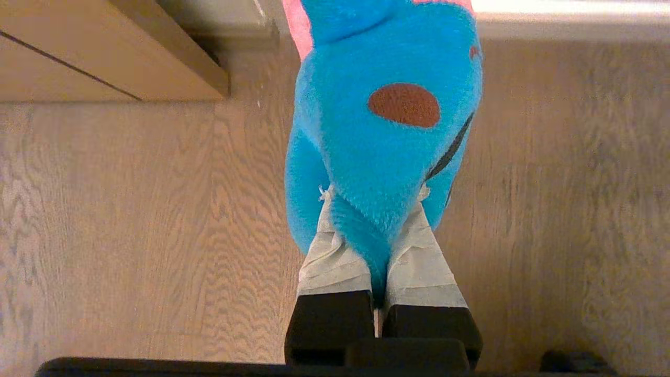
**Depth estimate for pixel 539,253, please. (in centimetres) Roughly is fine. Spell it out.**
Fifty-eight centimetres

**Compute the depth of pixel 618,237 in camera coordinates. (in centimetres) Roughly is fine. Spell it out.**
Fifty-eight centimetres

**How far is pixel 589,39 to pixel 539,253, in centimetres? Roughly is fine. Spell it out.**
Thirty-eight centimetres

**pixel 589,39 or pixel 108,50 nearer to camera**
Pixel 108,50

**Taking pixel 166,79 as the reference, how far behind it is pixel 280,209 in depth, in centimetres? Roughly is fine. Spell it out.**
Eleven centimetres

**please estimate depth for pixel 534,152
(in centimetres) Roughly is fine. Spell it out.**
Fifty-nine centimetres

